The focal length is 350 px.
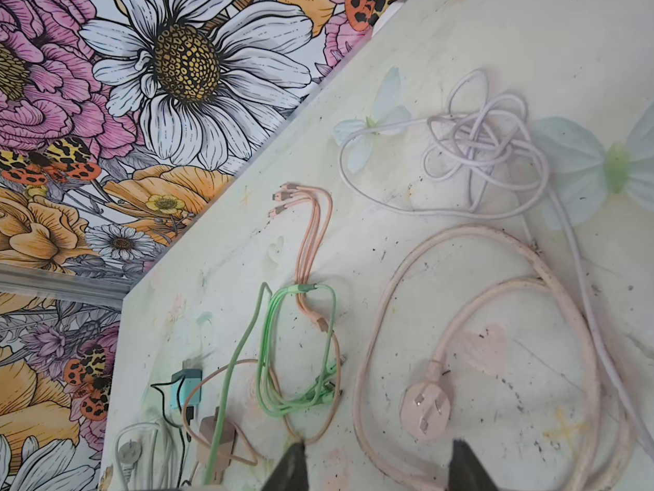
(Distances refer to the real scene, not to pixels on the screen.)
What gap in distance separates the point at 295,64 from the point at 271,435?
1.439 feet

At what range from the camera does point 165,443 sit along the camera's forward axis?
21.54 inches

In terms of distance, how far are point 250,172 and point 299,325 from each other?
0.28 meters

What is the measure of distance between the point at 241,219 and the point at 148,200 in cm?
24.3

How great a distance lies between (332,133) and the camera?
0.44m

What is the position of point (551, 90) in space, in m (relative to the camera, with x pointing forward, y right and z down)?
(0.241, 0.167, -0.107)

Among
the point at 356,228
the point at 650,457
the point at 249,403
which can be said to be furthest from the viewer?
the point at 249,403

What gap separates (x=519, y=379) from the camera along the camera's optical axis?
0.686 feet

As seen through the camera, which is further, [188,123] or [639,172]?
[188,123]

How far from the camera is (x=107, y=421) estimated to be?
773 mm

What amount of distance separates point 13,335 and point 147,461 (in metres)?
0.43

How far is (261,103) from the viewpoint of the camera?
1.794 feet

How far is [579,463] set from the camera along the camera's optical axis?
16.8cm

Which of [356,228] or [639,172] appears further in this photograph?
[356,228]

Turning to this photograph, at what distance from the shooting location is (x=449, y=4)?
1.130ft

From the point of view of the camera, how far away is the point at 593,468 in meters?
0.17

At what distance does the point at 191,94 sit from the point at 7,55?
0.19 m

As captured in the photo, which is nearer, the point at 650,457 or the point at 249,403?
the point at 650,457

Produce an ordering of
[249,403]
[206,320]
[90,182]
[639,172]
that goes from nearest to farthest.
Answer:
[639,172]
[249,403]
[206,320]
[90,182]

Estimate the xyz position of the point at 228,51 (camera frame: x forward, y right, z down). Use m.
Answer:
(0.480, -0.121, -0.230)

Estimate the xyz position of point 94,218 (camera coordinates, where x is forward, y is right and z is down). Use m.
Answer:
(0.729, -0.426, -0.046)

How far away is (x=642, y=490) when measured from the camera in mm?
152

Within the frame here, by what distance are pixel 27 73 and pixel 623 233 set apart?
0.64 metres
